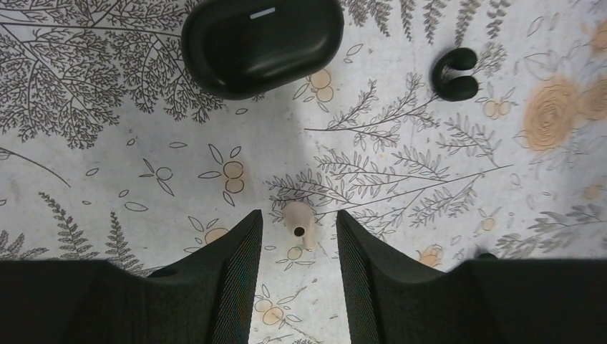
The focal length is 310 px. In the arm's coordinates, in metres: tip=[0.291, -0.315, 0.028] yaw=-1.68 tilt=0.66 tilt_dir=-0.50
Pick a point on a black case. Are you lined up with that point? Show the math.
Black case: pixel (251, 50)
Going straight down, the gripper lands at: (292, 203)
Offset right in the image ≈ -0.022 m
Offset up in the image ≈ 0.072 m
Image right, in the arm's axes = (cos(yaw), sin(yaw)) = (cos(-1.68), sin(-1.68)) = (-0.109, -0.994)
Image up, in the arm's axes = (-sin(yaw), cos(yaw)) = (0.994, -0.109)
Move = offset right · image right + offset up · image up = -0.022 · (-0.109, -0.994) + 0.072 · (0.994, -0.109) = (0.074, 0.014) m
Target = tip + move = (0.291, -0.315) + (0.074, 0.014) = (0.365, -0.301) m
Distance to move = √(0.074² + 0.014²) = 0.075 m
Lined up (within 0.02 m)? 0.075 ≥ 0.02, so no
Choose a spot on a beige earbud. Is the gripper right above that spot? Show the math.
Beige earbud: pixel (298, 213)
Going straight down, the gripper lands at: (292, 203)
Offset right in the image ≈ 0.003 m
Offset up in the image ≈ -0.006 m
Image right, in the arm's axes = (cos(yaw), sin(yaw)) = (cos(-1.68), sin(-1.68)) = (-0.109, -0.994)
Image up, in the arm's axes = (-sin(yaw), cos(yaw)) = (0.994, -0.109)
Move = offset right · image right + offset up · image up = 0.003 · (-0.109, -0.994) + (-0.006) · (0.994, -0.109) = (-0.006, -0.002) m
Target = tip + move = (0.291, -0.315) + (-0.006, -0.002) = (0.285, -0.317) m
Distance to move = √((-0.006)² + (-0.002)²) = 0.006 m
Lined up (within 0.02 m)? 0.006 < 0.02, so yes
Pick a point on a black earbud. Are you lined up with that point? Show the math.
Black earbud: pixel (456, 89)
Going straight down, the gripper lands at: (292, 203)
Offset right in the image ≈ 0.083 m
Offset up in the image ≈ 0.058 m
Image right, in the arm's axes = (cos(yaw), sin(yaw)) = (cos(-1.68), sin(-1.68)) = (-0.109, -0.994)
Image up, in the arm's axes = (-sin(yaw), cos(yaw)) = (0.994, -0.109)
Move = offset right · image right + offset up · image up = 0.083 · (-0.109, -0.994) + 0.058 · (0.994, -0.109) = (0.049, -0.089) m
Target = tip + move = (0.291, -0.315) + (0.049, -0.089) = (0.340, -0.404) m
Distance to move = √(0.049² + (-0.089)²) = 0.102 m
Lined up (within 0.02 m)? 0.102 ≥ 0.02, so no
